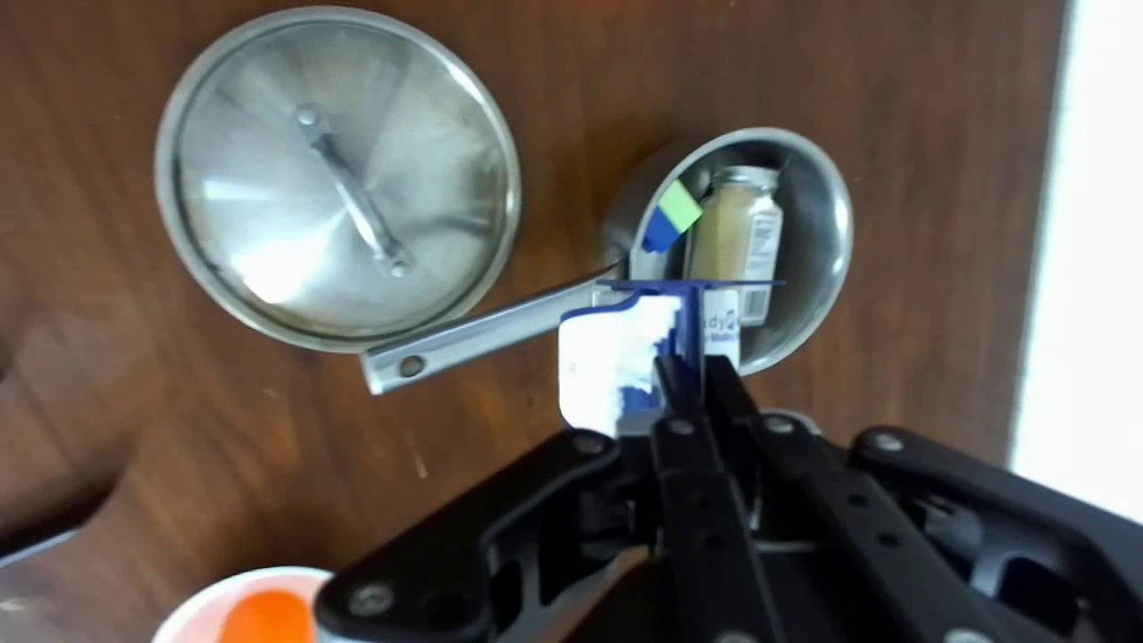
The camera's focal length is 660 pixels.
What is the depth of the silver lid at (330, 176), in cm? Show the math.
Actual span ≈ 19.3 cm
Edges: (169, 233), (502, 117)
Span in pixels = √((502 - 169)² + (233 - 117)²) = 353 px
Depth = focal length · actual span / span in pixels = 660 · 19.3 / 353 = 36.1 cm
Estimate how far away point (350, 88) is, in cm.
35.8
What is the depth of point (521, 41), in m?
0.39
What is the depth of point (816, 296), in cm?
39.9
